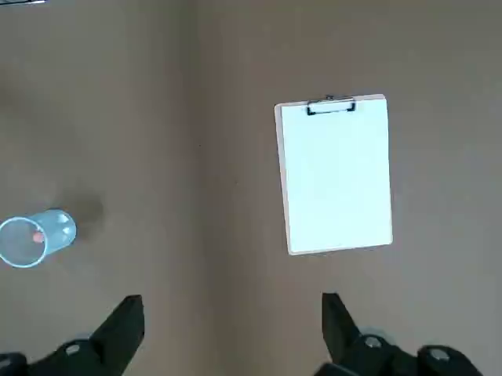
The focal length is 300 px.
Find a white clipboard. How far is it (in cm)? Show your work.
Pixel: (337, 176)
Endpoints: (329, 98), (343, 249)
Apparent size = √((343 - 329)² + (249 - 98)²) = 152 px
Real size ≈ 30.6 cm
Depth = focal length × real size / apparent size = 300 × 30.6 / 152 = 60.4 cm
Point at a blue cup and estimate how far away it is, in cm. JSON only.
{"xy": [60, 229], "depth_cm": 56.5}
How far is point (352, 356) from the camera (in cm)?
9.1
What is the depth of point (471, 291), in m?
0.65
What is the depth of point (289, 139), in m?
0.60
